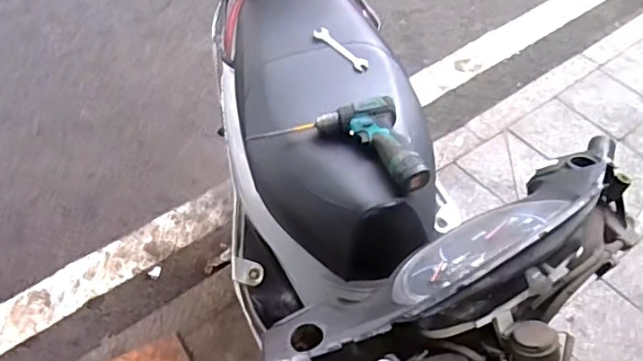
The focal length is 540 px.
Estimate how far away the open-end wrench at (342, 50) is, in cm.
108.5
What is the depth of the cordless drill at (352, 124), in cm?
96.0
